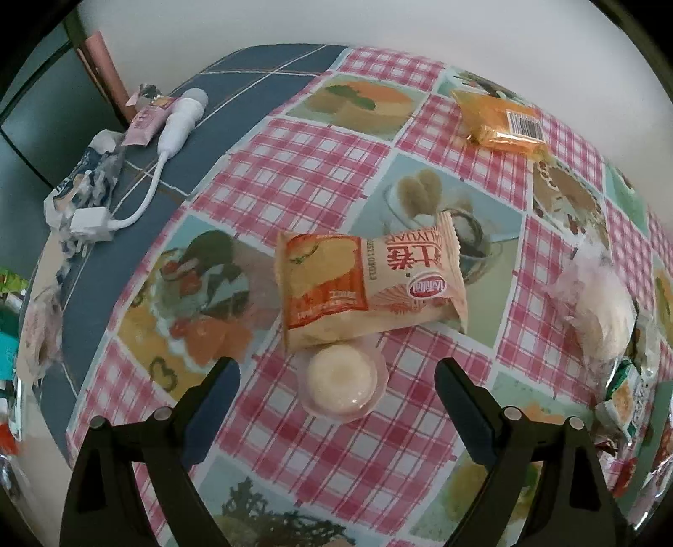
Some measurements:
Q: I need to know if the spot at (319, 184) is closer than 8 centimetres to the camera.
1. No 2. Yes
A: 1
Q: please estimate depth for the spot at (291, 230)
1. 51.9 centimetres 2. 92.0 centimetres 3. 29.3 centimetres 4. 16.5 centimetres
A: 4
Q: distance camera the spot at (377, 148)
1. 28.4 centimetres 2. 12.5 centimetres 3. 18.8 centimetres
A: 3
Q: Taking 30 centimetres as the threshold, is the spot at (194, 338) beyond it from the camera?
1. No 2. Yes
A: 1
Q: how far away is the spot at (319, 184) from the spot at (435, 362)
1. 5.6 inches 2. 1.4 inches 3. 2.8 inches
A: 1
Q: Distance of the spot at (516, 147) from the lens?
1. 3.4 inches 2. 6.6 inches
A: 2
